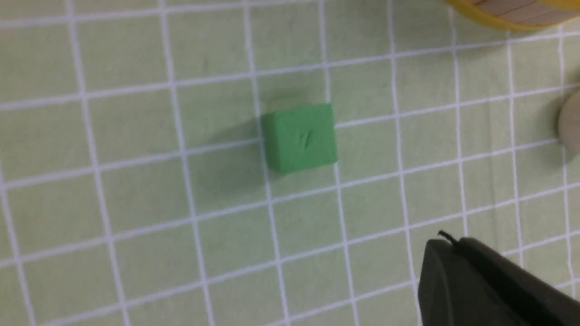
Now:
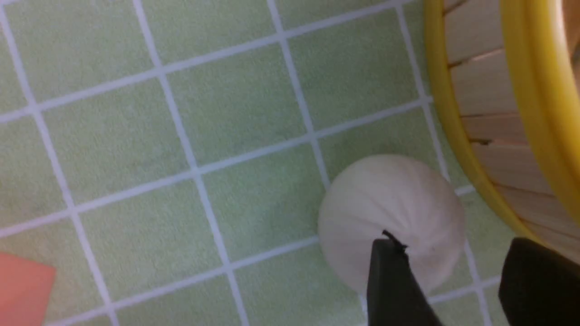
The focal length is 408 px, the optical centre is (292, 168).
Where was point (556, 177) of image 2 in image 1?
out of view
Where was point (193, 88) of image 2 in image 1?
out of view
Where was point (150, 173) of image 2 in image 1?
out of view
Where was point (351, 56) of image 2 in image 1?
out of view
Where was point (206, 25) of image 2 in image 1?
out of view
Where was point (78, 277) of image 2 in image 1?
out of view
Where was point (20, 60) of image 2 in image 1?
out of view
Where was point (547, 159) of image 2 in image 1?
out of view
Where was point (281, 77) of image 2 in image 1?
out of view
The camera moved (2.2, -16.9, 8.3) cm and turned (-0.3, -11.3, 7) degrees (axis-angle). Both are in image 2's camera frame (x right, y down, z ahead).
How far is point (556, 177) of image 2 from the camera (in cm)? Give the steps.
Same point in image 1: out of view, so can't triangulate
Depth by eye ~ 11.5 cm
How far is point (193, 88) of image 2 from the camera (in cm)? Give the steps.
Same point in image 1: out of view, so can't triangulate
Depth by eye ~ 15.8 cm
